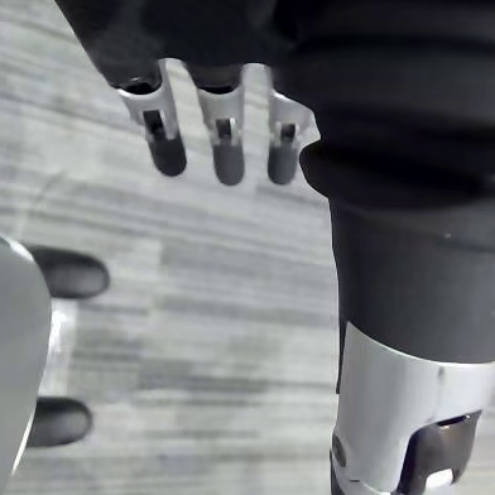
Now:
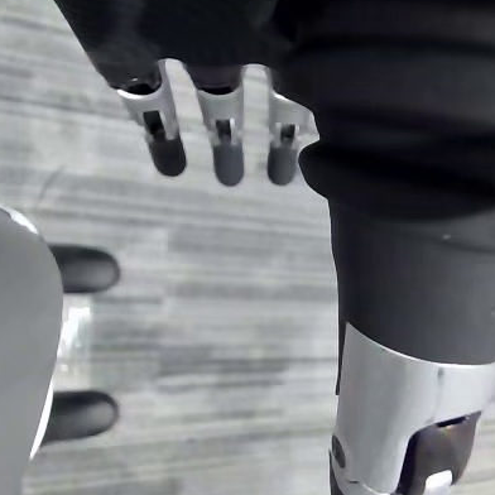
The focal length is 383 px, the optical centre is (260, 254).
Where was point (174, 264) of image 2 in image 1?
[164, 277]
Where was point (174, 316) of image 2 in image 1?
[159, 329]
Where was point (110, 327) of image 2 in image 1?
[93, 335]
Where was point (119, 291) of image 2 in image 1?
[106, 299]
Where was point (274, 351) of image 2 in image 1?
[255, 372]
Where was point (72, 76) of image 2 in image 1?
[84, 85]
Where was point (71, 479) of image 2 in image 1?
[36, 487]
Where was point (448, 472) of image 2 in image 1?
on the gripper
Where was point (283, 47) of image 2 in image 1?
on the gripper
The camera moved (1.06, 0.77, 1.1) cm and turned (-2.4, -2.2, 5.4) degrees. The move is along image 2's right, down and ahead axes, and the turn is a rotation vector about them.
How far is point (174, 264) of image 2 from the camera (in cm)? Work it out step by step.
Same point in image 1: (164, 277)
Lens distortion: small
Without the rotation = (164, 277) rotated by (2.4, 2.2, -5.4) degrees = (181, 269)
Disparity in x = 181 - 174 = 7 px, too small to triangulate
Depth ≈ 61.6 cm
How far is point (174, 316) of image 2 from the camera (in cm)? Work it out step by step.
Same point in image 1: (159, 329)
Lens distortion: small
Without the rotation = (159, 329) rotated by (2.4, 2.2, -5.4) degrees = (182, 320)
Disparity in x = 182 - 174 = 8 px, too small to triangulate
Depth ≈ 61.9 cm
